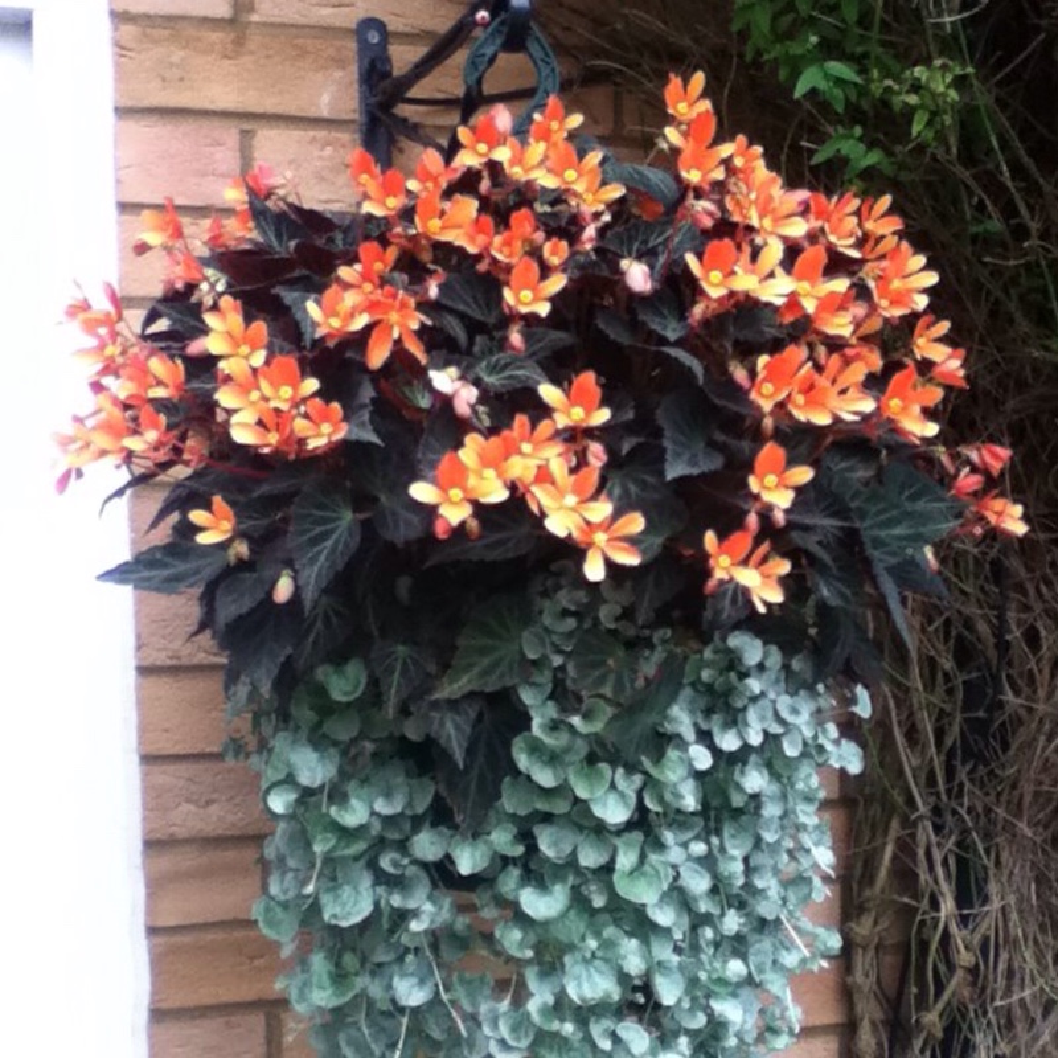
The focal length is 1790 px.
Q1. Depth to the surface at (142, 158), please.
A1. 140.5 centimeters

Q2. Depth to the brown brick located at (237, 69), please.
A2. 142.6 centimeters

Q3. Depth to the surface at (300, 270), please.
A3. 112.6 centimeters

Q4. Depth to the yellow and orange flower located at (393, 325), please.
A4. 106.0 centimeters

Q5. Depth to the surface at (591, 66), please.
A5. 149.1 centimeters

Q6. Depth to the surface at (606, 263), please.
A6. 112.4 centimeters

